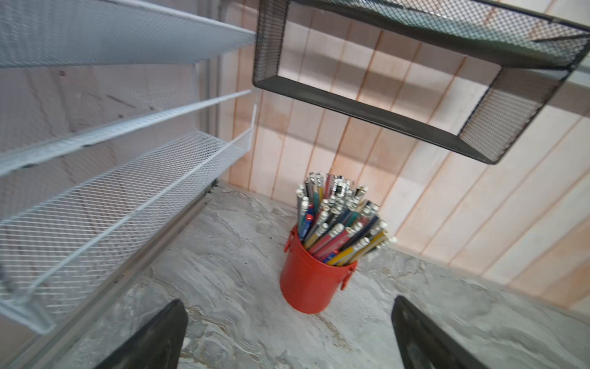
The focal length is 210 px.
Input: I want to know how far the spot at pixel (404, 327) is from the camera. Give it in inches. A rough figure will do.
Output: 3
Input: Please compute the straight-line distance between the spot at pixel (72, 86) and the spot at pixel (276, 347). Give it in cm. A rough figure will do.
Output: 35
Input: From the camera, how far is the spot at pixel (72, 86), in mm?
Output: 198
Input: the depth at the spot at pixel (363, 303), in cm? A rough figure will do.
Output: 35
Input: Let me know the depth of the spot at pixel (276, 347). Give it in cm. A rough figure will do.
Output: 27
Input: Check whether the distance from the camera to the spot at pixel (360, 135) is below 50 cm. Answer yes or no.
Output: yes
